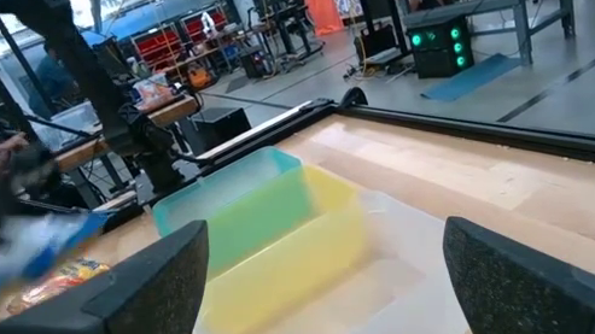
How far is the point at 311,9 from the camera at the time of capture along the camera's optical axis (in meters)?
4.934

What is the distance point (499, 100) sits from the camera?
2767 millimetres

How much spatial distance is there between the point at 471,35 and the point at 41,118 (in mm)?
3631

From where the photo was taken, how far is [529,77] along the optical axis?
9.642 feet

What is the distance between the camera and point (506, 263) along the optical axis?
82 millimetres

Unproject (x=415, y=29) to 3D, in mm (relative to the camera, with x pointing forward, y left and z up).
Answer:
(3766, -1123, 1309)

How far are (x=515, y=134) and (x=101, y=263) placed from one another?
1.850 ft

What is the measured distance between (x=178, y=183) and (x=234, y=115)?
85.73 inches

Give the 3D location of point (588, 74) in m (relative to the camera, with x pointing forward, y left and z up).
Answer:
(2.629, -1.932, 0.617)

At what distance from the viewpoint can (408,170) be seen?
1.654 ft

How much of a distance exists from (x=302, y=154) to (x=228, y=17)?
4617 millimetres

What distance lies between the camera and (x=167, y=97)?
235.2 cm

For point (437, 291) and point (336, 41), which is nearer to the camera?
point (437, 291)

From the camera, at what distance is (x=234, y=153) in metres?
0.788

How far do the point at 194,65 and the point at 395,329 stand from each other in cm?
503.5

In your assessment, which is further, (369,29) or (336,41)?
(336,41)

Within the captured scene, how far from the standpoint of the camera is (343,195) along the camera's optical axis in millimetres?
396

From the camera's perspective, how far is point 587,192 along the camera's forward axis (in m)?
0.346

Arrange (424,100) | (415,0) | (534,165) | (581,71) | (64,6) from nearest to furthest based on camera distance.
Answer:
(534,165) → (64,6) → (581,71) → (424,100) → (415,0)

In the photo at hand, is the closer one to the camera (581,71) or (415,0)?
(581,71)

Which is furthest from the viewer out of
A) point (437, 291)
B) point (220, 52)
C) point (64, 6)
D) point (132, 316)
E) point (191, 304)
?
point (220, 52)

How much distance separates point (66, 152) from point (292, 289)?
6.457 feet

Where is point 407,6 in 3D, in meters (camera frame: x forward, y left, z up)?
(4.261, -1.180, 1.729)
